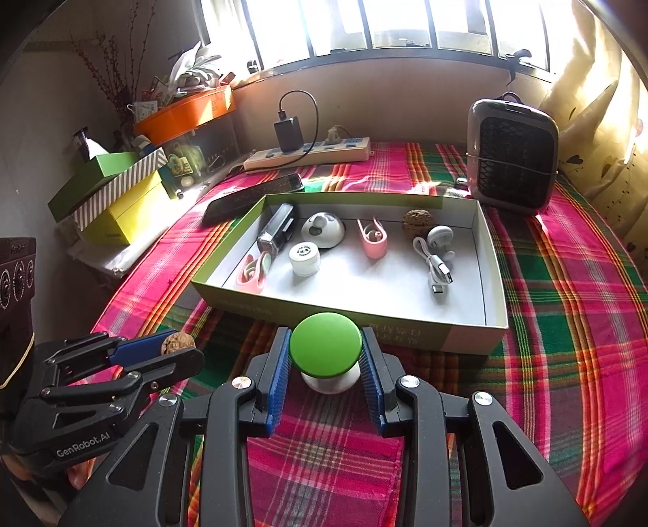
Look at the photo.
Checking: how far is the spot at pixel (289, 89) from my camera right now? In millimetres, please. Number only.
478
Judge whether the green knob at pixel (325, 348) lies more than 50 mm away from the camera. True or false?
true
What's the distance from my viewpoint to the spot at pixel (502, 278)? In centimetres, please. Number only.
17.7
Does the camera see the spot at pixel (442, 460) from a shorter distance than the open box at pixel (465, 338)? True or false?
true
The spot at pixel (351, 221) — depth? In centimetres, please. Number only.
26.7
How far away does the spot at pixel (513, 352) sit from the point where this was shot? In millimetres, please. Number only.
132
